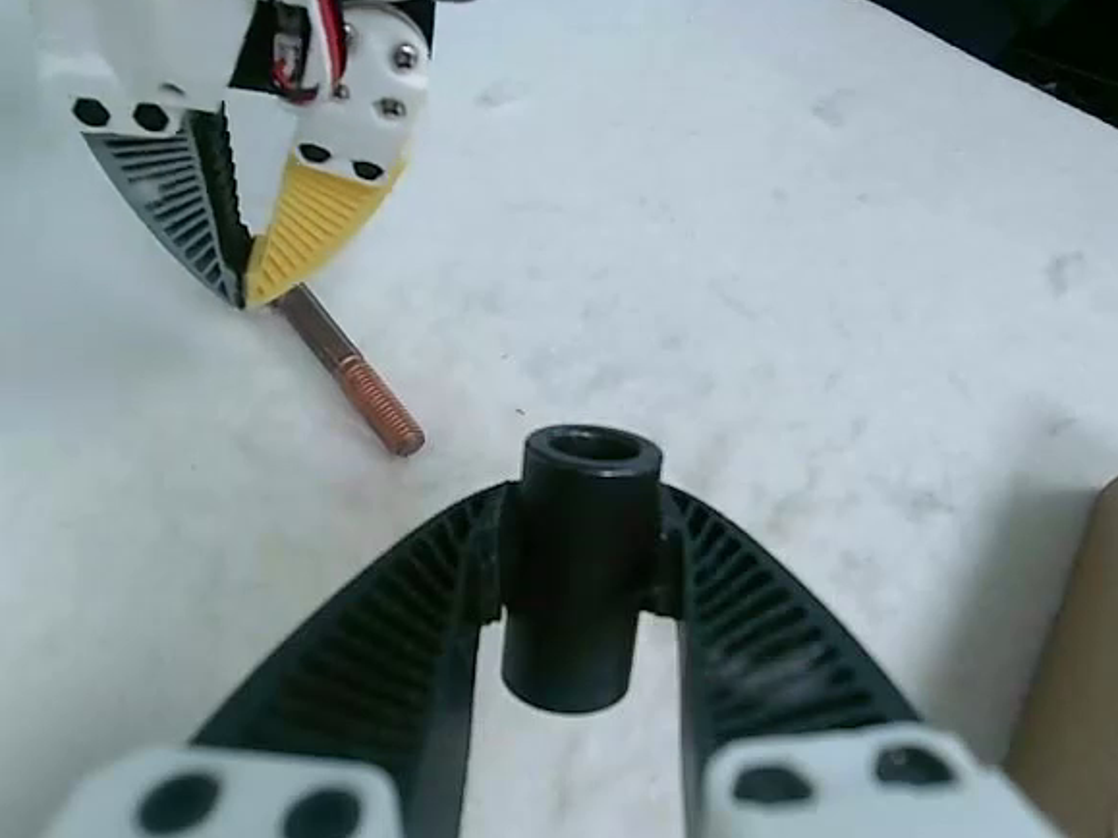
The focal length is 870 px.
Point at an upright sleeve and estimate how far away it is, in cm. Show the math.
Position in the image: (578, 591)
Endpoints: (568, 714), (592, 425)
Size in the image = √((592 - 568)² + (714 - 425)²) = 290 px
True size ≈ 4.2 cm
Distance from the camera = focal length × true size / size in the image = 870 × 4.2 / 290 = 12.6 cm
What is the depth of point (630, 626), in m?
0.126
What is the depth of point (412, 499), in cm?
22.4
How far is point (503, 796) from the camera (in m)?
0.187
